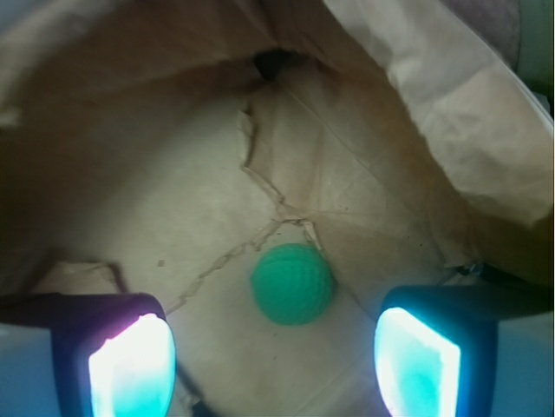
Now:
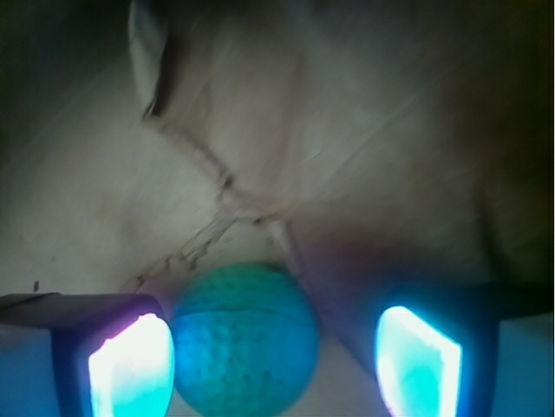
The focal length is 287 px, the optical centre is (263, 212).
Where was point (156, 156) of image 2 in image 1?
[238, 185]
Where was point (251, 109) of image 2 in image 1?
[292, 159]
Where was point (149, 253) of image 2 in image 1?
[233, 241]
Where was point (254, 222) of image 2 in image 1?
[295, 223]
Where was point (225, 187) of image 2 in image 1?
[280, 203]
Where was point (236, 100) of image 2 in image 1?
[284, 154]
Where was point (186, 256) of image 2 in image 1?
[254, 243]
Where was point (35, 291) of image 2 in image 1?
[160, 266]
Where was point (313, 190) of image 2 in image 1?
[328, 205]
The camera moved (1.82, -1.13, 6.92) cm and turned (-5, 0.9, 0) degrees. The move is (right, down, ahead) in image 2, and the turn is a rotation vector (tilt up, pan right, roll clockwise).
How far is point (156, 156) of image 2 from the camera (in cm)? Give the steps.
In image 1: (238, 185)
Lens distortion: small
With the camera's turn undone = (238, 185) rotated by (5, -0.9, 0) degrees = (233, 159)
Parallax in x = 233 − 156 = 77 px
Pixels from centre = 233 − 263 = -30 px
Depth = (focal length × move right − pixels from centre × move ahead) ÷ parallax = (287 × 1.82 − (-30) × 6.92) ÷ 77 = (522.34 − (-207.6)) ÷ 77 = 729.94 ÷ 77 = 9.5 cm
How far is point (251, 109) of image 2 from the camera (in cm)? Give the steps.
In image 1: (292, 159)
Lens distortion: small
With the camera's turn undone = (292, 159) rotated by (5, -0.9, 0) degrees = (288, 133)
Parallax in x = 288 − 251 = 37 px
Pixels from centre = 288 − 263 = 25 px
Depth = (focal length × move right − pixels from centre × move ahead) ÷ parallax = (287 × 1.82 − 25 × 6.92) ÷ 37 = (522.34 − 173) ÷ 37 = 349.34 ÷ 37 = 9.4 cm
